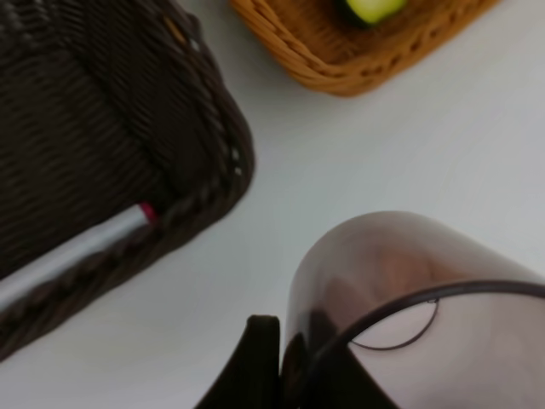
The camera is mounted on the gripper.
Operator: Compared to the dark basket at [228, 141], how much farther from the lens is the point at [44, 176] (mm)?
Robot: 77 mm
Operator: Order the point at [452, 124] and the point at [387, 65] by distance to the camera: which is closest?
Robot: The point at [387, 65]
Operator: what is distance of the white marker at [81, 249] to the camera
Answer in mm.
Robot: 273 mm
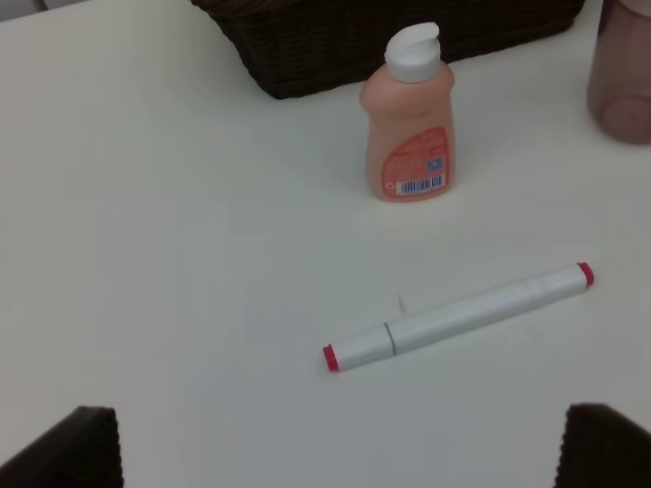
Operator: what is distance of the point at [357, 284] to the camera
Answer in mm.
Robot: 414 mm
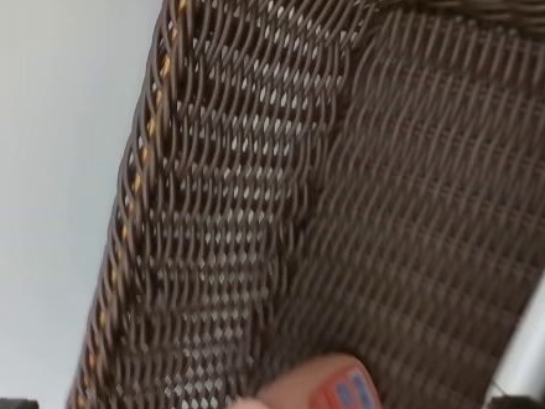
Operator: what is distance of the dark basket at [212, 249] to the camera
Answer in mm.
Robot: 334 mm
